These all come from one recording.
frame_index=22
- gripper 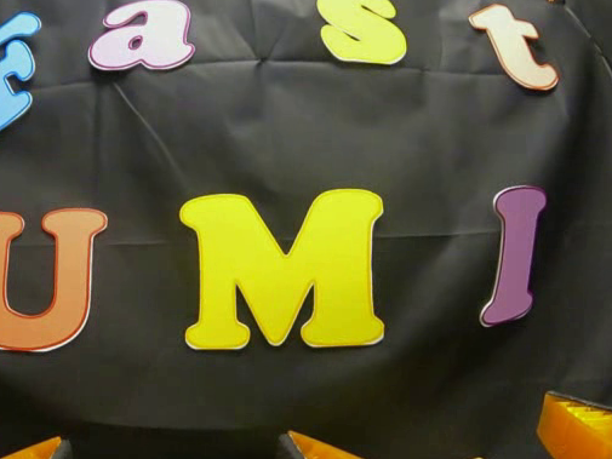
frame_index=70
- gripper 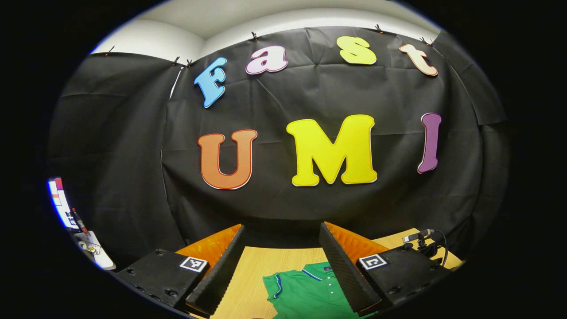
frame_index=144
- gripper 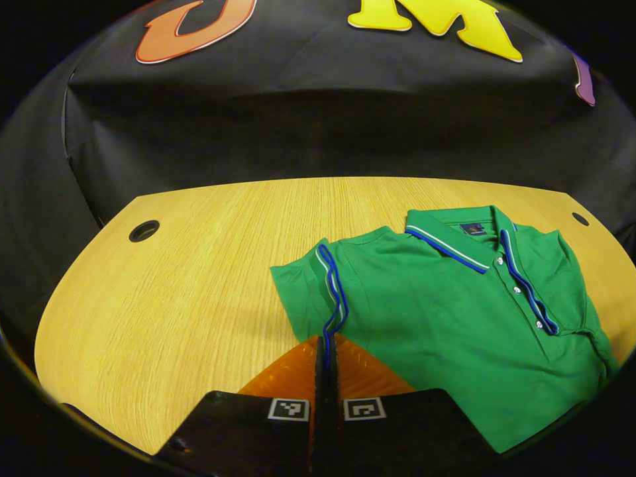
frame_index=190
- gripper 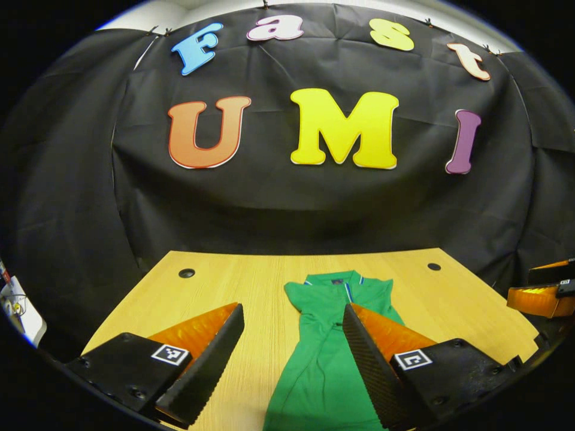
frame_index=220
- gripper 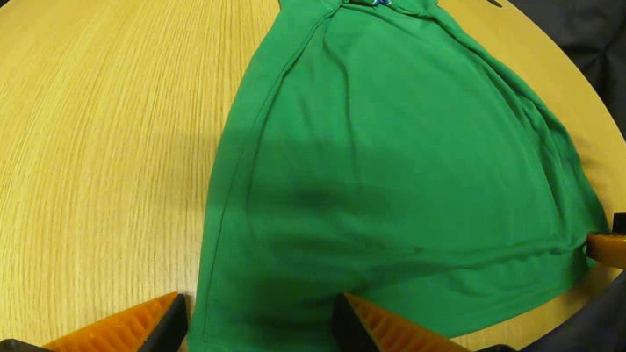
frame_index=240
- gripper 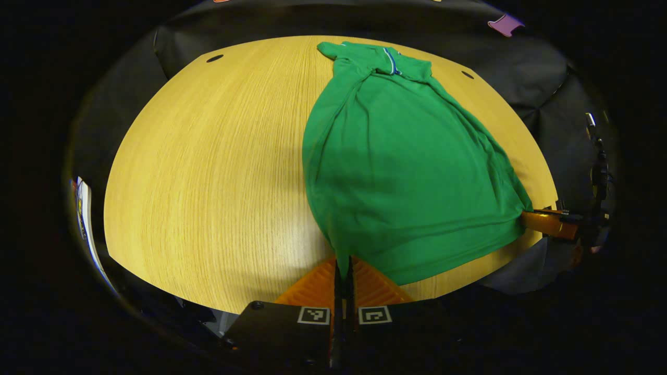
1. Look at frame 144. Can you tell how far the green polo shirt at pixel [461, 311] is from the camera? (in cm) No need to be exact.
~15 cm
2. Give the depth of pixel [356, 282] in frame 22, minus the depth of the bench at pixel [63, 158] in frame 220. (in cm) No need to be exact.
53 cm
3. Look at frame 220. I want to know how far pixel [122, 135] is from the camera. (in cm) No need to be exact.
~15 cm
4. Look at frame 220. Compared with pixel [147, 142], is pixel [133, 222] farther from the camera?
No
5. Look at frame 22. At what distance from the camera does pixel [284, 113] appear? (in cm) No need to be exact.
~68 cm
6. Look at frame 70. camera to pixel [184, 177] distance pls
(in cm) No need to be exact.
~62 cm
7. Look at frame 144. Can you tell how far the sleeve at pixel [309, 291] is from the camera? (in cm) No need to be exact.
~18 cm
